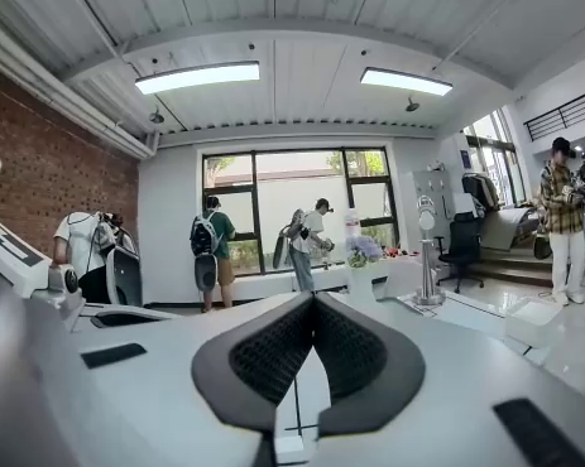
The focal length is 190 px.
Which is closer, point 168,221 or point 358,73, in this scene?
point 358,73

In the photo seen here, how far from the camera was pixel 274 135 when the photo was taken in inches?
111.35

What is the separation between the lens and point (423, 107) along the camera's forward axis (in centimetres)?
227.8

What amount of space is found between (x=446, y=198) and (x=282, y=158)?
309.2 cm

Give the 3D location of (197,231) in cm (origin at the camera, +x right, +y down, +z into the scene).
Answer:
(-130.5, -0.2, 256.1)

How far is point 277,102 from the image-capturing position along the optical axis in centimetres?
227.1

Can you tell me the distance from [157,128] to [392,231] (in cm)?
456.9

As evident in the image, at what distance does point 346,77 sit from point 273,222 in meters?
2.439

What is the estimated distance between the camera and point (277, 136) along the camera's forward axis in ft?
9.592

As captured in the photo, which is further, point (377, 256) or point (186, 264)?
point (186, 264)

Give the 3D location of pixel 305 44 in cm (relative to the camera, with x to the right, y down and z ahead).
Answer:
(5.9, -178.5, 129.8)

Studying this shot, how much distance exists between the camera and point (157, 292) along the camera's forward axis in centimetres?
293.2

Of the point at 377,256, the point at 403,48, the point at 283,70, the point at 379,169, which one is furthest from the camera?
the point at 379,169

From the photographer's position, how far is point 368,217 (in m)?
3.381

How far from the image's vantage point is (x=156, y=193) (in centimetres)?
287.9

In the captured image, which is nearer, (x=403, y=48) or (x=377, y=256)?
(x=377, y=256)

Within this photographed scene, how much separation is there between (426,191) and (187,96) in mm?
3855

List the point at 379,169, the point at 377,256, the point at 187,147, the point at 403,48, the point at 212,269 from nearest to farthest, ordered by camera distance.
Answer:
1. the point at 377,256
2. the point at 403,48
3. the point at 212,269
4. the point at 187,147
5. the point at 379,169

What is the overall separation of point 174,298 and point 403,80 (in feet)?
14.169

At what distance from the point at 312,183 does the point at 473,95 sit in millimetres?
3173

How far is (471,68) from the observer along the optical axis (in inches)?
43.05

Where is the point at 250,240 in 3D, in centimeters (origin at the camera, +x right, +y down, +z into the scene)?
(-70.3, 12.3, 324.6)

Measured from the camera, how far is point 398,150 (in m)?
3.069
